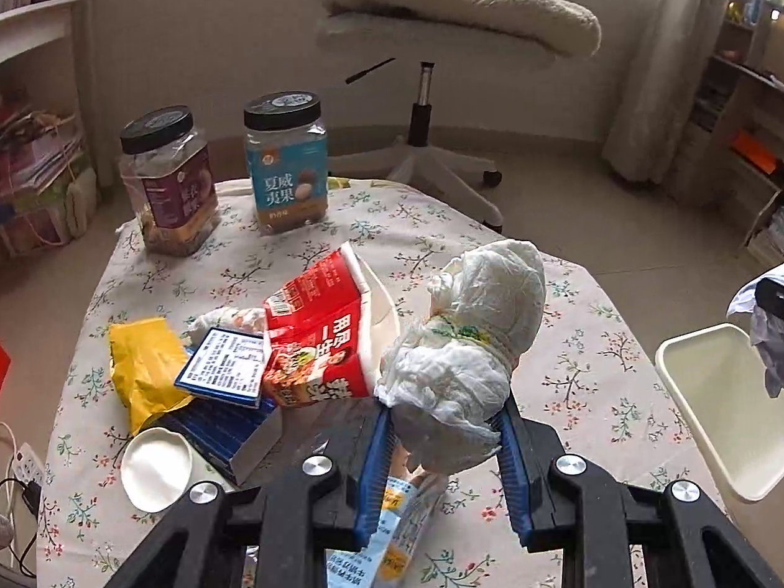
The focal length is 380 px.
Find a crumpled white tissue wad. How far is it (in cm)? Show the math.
Location: (471, 349)
Opposite edges: (419, 466), (495, 241)
Apparent span = sqrt((495 - 419)^2 + (466 - 241)^2) = 237 px
Actual span: about 7.2 cm
Depth = focal length * actual span / apparent span = 380 * 7.2 / 237 = 11.5 cm
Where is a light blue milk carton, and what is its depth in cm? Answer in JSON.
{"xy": [378, 560], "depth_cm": 16.9}
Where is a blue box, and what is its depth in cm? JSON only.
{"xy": [222, 367], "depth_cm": 22.8}
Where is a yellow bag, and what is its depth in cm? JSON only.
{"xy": [142, 373], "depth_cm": 21.5}
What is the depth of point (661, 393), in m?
0.344
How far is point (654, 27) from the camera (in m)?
1.019
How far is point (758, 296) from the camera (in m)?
0.174
